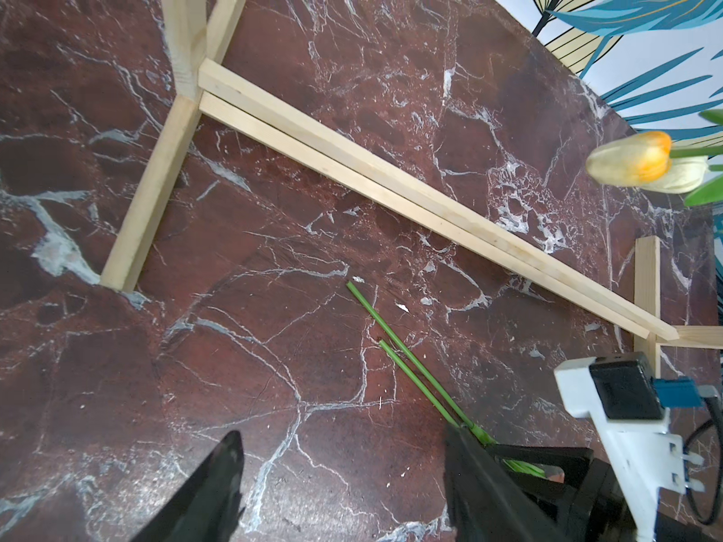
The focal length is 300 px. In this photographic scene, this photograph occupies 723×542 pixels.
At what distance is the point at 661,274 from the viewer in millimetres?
507

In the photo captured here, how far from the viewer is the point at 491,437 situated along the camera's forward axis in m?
0.307

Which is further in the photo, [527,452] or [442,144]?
[442,144]

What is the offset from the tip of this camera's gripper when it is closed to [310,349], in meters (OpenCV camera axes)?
(-0.035, 0.008, 0.143)

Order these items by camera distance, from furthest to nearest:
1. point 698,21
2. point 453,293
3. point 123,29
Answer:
point 698,21 > point 453,293 > point 123,29

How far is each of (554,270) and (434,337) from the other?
141 mm

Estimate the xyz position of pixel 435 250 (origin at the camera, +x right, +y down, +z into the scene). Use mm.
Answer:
(73, -19, 307)

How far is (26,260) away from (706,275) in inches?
35.86

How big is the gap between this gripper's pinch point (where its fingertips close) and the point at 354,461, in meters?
0.174

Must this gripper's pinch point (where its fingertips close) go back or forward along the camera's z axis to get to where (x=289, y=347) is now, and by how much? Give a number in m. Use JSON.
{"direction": "forward", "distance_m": 0.135}

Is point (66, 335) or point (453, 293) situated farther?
point (453, 293)

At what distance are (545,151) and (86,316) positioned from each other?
1.655ft

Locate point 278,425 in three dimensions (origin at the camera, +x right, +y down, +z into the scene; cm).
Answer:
(-6.1, 10.6, 22.0)

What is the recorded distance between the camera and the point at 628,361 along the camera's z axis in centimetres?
18.7

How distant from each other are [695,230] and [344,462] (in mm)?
740

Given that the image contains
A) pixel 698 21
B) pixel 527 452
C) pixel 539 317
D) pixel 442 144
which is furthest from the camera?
pixel 698 21

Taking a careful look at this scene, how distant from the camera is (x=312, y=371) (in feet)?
0.777

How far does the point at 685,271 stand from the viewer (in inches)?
21.44

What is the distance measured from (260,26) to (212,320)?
0.768 feet

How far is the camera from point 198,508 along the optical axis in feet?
0.210

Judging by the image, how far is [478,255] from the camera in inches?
13.11

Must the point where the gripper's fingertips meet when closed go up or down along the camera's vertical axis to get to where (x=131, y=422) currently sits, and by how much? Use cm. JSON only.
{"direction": "down", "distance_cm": 3.8}

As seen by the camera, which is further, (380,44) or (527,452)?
(380,44)

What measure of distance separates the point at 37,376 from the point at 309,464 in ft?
0.585

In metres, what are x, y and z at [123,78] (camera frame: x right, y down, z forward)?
(-0.167, -0.126, 0.202)

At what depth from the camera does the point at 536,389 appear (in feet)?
1.133

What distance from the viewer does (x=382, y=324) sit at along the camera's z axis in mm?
265
